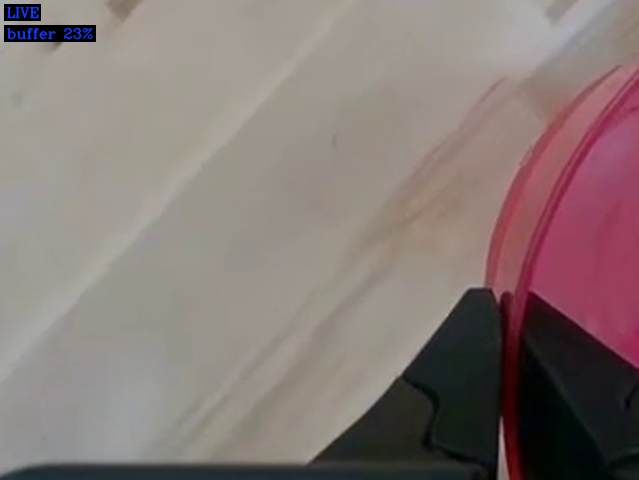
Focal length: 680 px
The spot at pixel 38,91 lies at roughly 8.3 in from the camera.
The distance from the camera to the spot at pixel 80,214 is 8.6 in.
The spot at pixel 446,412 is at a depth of 2.6 in.
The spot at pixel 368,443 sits 2.4 in from the camera.
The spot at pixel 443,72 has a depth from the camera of 8.1 in.
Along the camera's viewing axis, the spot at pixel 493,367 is 3.0 in out.
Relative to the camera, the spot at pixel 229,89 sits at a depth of 8.2 in.
